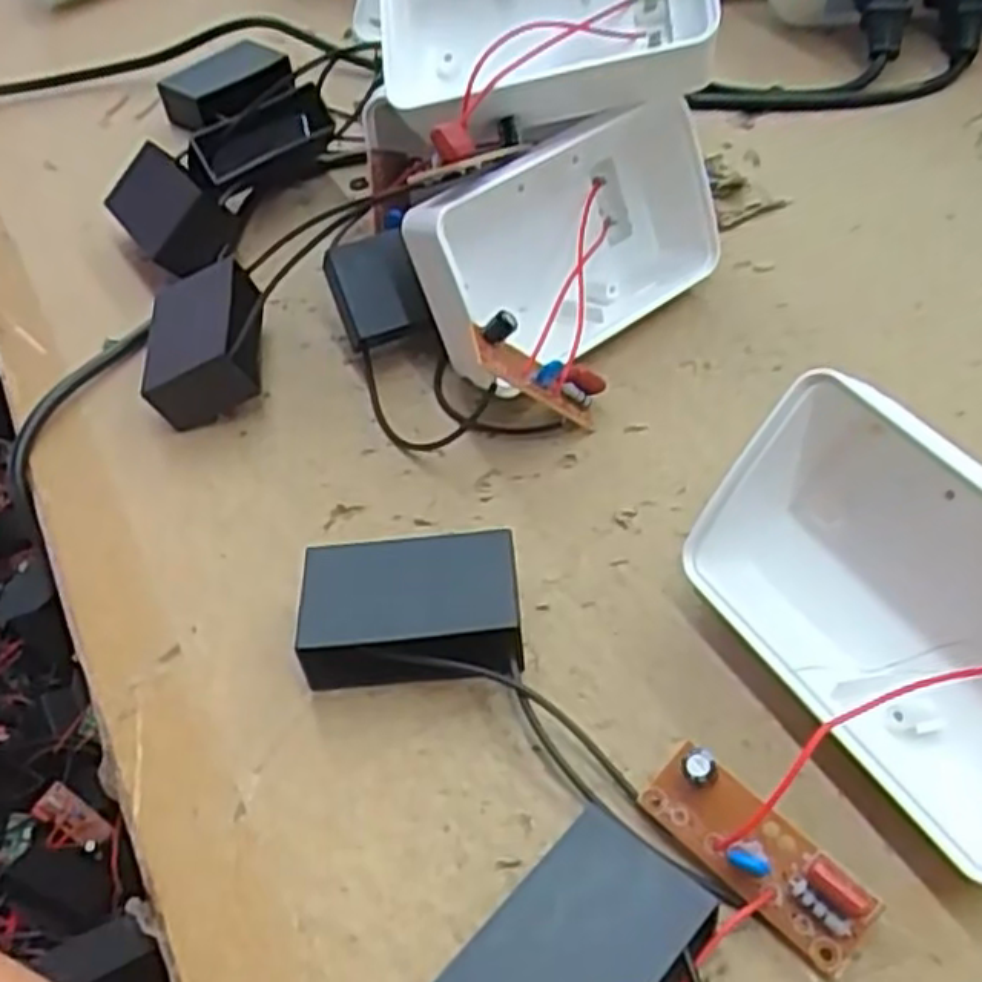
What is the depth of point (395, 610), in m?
0.212
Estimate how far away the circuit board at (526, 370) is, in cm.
26.0
